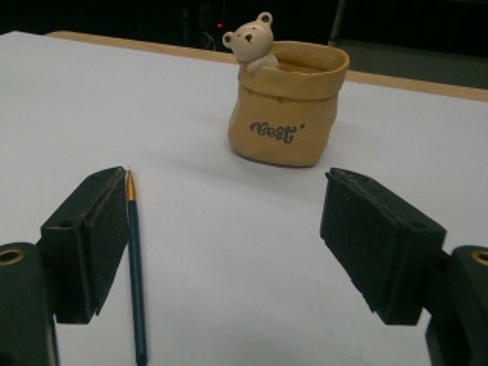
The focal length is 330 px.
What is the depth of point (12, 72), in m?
0.451
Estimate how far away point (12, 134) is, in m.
0.321
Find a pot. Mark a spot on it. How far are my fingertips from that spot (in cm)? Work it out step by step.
Where the fingertips would meet: pixel (225, 202), depth ≈ 11.2 cm
Pot: pixel (285, 102), depth ≈ 22.8 cm
Ahead = object depth - fingertip depth = 22.8 - 11.2 = 11.6 cm
Right of the fingertips ≈ 5.1 cm
Down from the fingertips ≈ -6.2 cm
Distance = sqrt(ahead^2 + right^2 + down^2) = sqrt(11.6^2 + 5.1^2 + (-6.2)^2) = 14.1 cm
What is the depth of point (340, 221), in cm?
9.2
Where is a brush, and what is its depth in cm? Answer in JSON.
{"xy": [134, 267], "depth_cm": 19.1}
